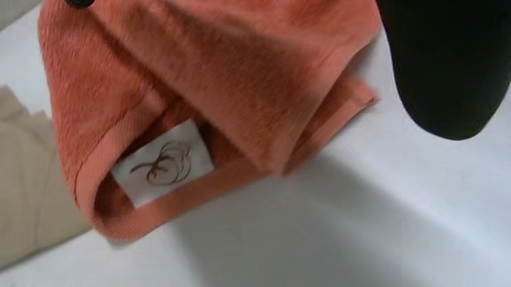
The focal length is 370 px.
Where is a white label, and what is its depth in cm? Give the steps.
Pixel: (163, 163)
Endpoints: (118, 186), (204, 143)
Size in the image = sqrt((204 - 118)^2 + (186 - 143)^2) = 96 px
True size ≈ 5.3 cm
Distance = focal length * true size / size in the image = 370 * 5.3 / 96 = 20.4 cm
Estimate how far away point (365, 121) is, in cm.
19.5
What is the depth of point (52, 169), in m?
0.234
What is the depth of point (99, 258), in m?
0.192
